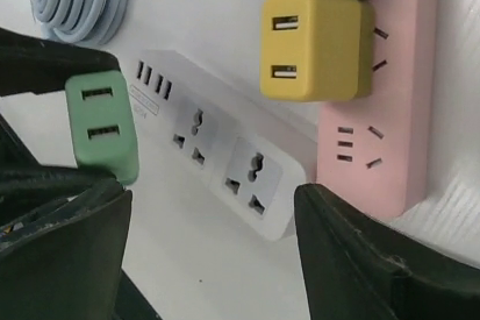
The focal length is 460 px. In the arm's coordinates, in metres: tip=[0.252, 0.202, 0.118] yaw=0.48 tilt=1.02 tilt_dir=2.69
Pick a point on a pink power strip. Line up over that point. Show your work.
Pink power strip: pixel (373, 139)
Going straight down, the gripper lands at: (339, 155)
Error right in the image ~ 0.016 m
Error up in the image ~ 0.010 m
Image right, in the arm's axes = (cos(yaw), sin(yaw)) = (cos(0.48), sin(0.48)) = (0.887, 0.462)
Image up, in the arm's axes = (-sin(yaw), cos(yaw)) = (-0.462, 0.887)
Move = error right * image right + error up * image up = 0.016 * (0.887, 0.462) + 0.010 * (-0.462, 0.887) = (0.010, 0.016) m
Target = tip + move = (0.252, 0.202) + (0.010, 0.016) = (0.262, 0.218) m
Length of the move = sqrt(0.010**2 + 0.016**2) = 0.019 m
Lined up already (within 0.02 m)? 0.019 < 0.02, so yes
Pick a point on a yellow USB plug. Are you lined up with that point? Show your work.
Yellow USB plug: pixel (316, 34)
Going straight down, the gripper lands at: (339, 155)
Error right in the image ~ 0.013 m (measured in the arm's xy plane; from this camera angle, the point appears left of the landing spot)
Error up in the image ~ 0.051 m
Image right, in the arm's axes = (cos(yaw), sin(yaw)) = (cos(0.48), sin(0.48)) = (0.887, 0.462)
Image up, in the arm's axes = (-sin(yaw), cos(yaw)) = (-0.462, 0.887)
Move = error right * image right + error up * image up = 0.013 * (0.887, 0.462) + 0.051 * (-0.462, 0.887) = (-0.012, 0.051) m
Target = tip + move = (0.252, 0.202) + (-0.012, 0.051) = (0.240, 0.253) m
Length of the move = sqrt((-0.012)**2 + 0.051**2) = 0.052 m
Lined up (within 0.02 m)? 0.052 >= 0.02, so no
